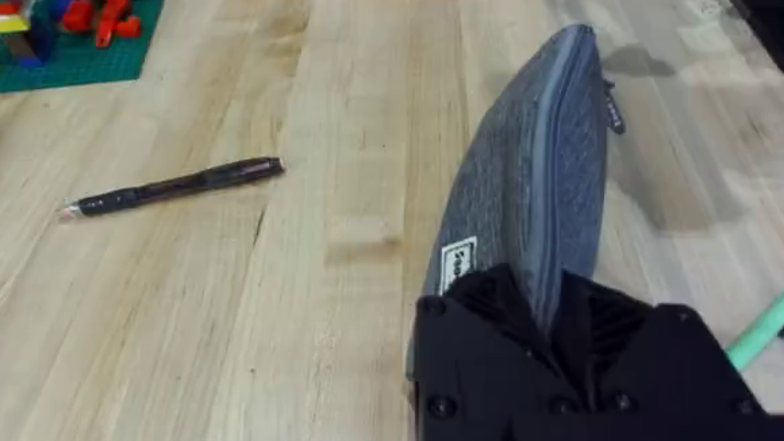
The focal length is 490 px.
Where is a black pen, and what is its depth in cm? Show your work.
Position in the image: (237, 173)
Opposite edges: (60, 212), (283, 163)
Apparent size = √((283 − 60)² + (212 − 163)²) = 228 px
Real size ≈ 14.6 cm
Distance from the camera = focal length × real size / apparent size = 490 × 14.6 / 228 = 31.4 cm
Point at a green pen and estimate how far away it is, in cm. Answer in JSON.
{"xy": [783, 317], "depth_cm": 25.1}
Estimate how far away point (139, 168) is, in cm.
34.2
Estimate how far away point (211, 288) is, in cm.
28.2
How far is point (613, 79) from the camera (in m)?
0.38
